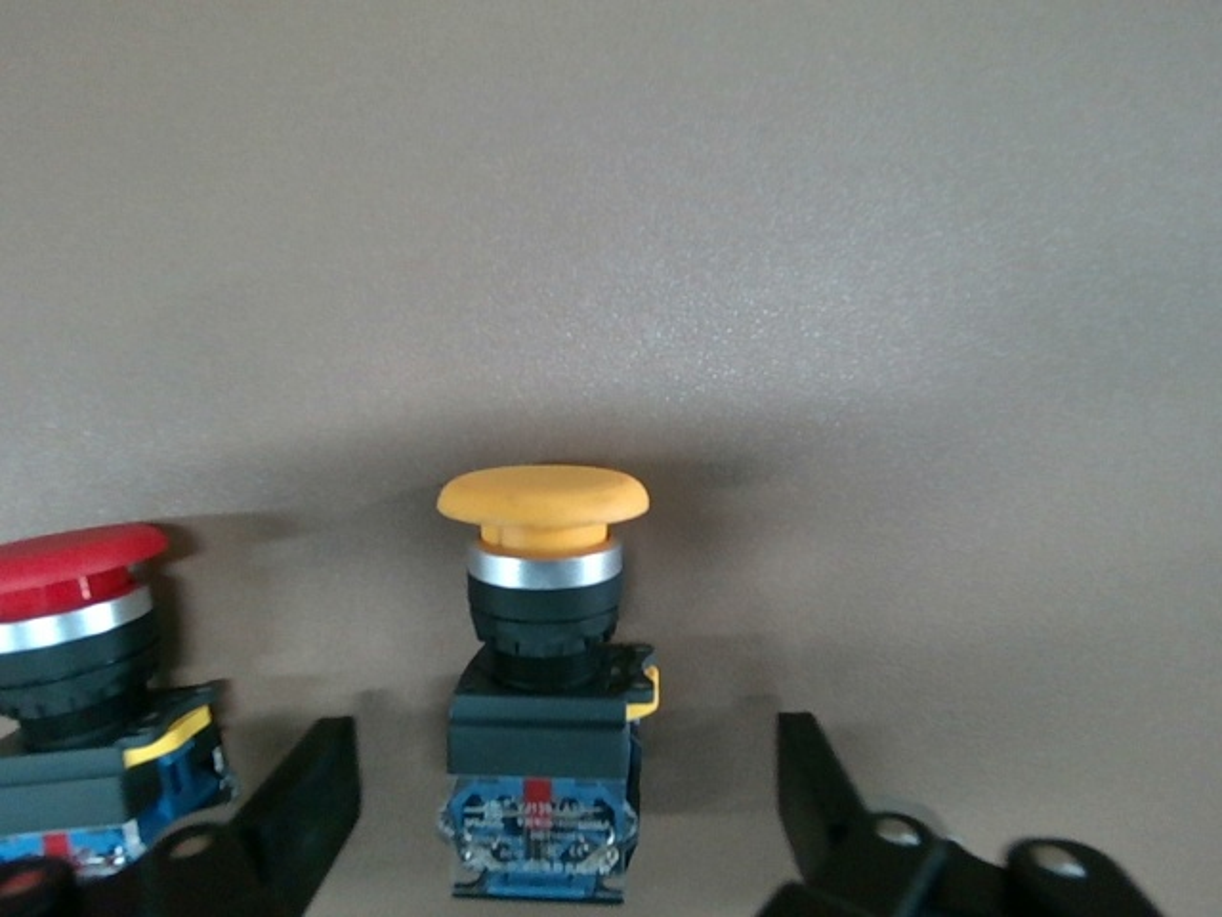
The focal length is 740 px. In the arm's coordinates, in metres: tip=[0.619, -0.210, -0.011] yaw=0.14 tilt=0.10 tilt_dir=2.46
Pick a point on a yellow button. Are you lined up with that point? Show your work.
Yellow button: pixel (545, 660)
Spot straight below the gripper: (566, 730)
Error right in the picture ≈ 0.000 m
Error up in the picture ≈ 0.023 m
Picture right, in the arm's axes = (cos(yaw), sin(yaw)) = (cos(0.14), sin(0.14)) = (0.990, 0.140)
Picture up, in the arm's axes = (-sin(yaw), cos(yaw)) = (-0.140, 0.990)
Move = error right * picture right + error up * picture up = 0.000 * (0.990, 0.140) + 0.023 * (-0.140, 0.990) = (-0.003, 0.023) m
Goal = tip + move = (0.619, -0.210) + (-0.003, 0.023) = (0.616, -0.187) m
Distance to move = sqrt((-0.003)^2 + 0.023^2) = 0.023 m
Lined up (within 0.02 m)? 0.023 >= 0.02, so no
